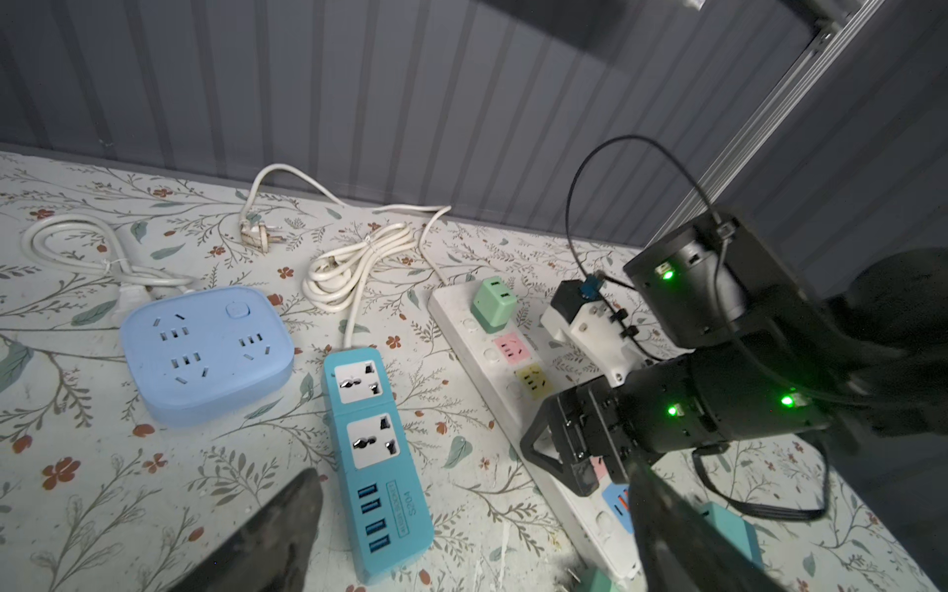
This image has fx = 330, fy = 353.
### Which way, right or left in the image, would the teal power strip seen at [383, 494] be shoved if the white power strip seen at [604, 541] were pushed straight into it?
left

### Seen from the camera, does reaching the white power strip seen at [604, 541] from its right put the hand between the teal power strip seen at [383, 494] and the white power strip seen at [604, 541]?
no

